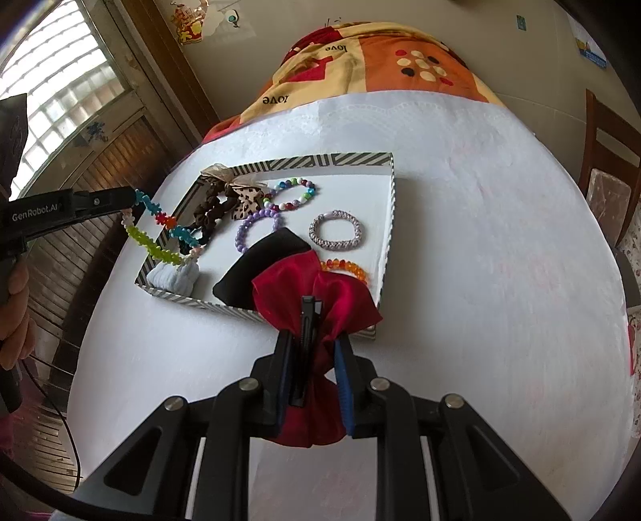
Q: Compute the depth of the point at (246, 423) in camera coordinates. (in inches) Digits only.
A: 2.4
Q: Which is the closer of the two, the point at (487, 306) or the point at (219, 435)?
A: point at (219, 435)
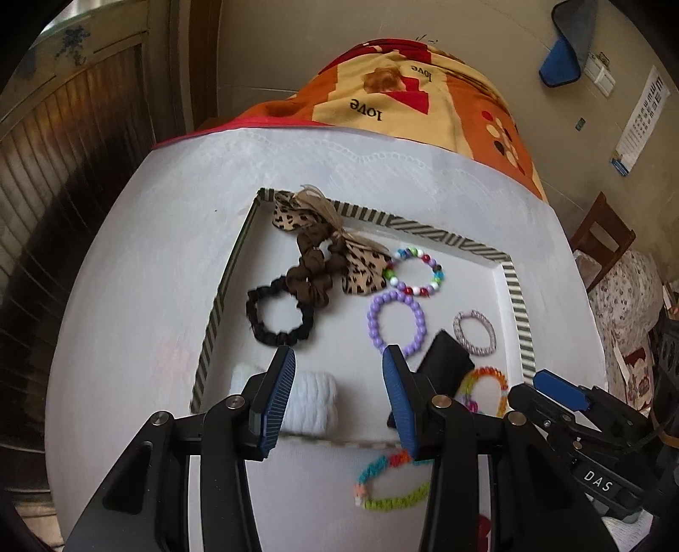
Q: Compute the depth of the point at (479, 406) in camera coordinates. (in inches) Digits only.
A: 9.0
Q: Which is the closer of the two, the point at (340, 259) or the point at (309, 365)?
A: point at (309, 365)
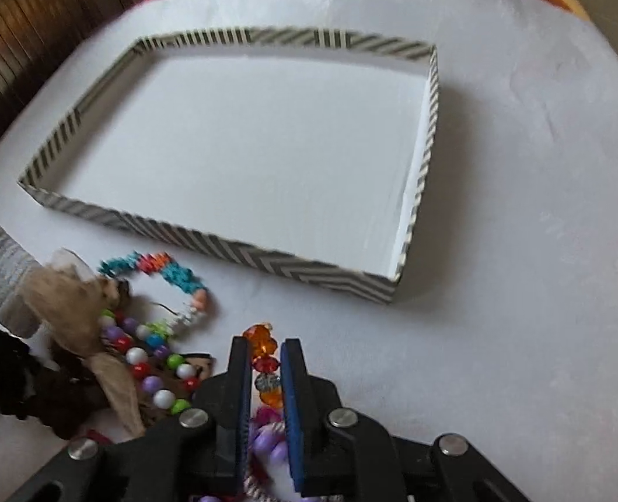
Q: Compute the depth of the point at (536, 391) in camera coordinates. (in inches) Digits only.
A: 6.5
